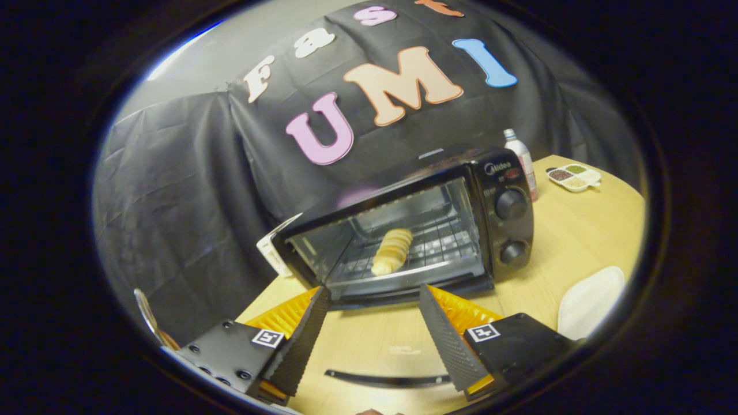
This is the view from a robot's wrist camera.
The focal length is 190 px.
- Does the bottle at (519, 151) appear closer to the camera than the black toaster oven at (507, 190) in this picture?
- No.
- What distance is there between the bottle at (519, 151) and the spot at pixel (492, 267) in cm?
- roughly 31.3cm
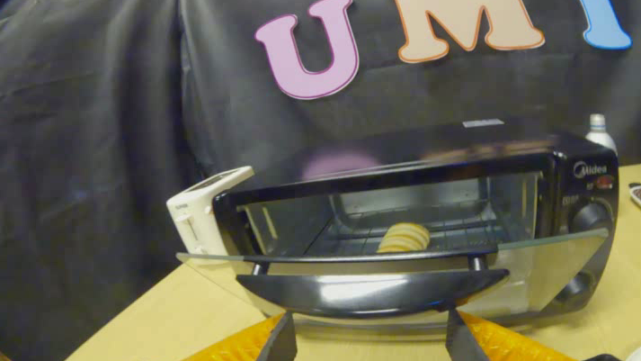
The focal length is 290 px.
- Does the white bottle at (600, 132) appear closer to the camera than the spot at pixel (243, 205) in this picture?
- No.
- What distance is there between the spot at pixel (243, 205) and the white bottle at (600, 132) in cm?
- roughly 49.4cm
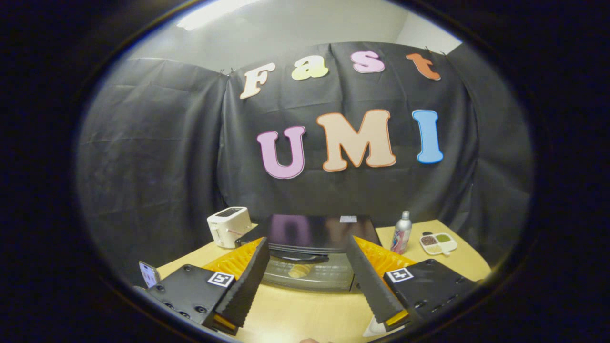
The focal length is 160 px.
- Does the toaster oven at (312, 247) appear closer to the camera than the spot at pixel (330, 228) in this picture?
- Yes.
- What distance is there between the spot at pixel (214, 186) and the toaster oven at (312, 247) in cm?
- roughly 91.9cm
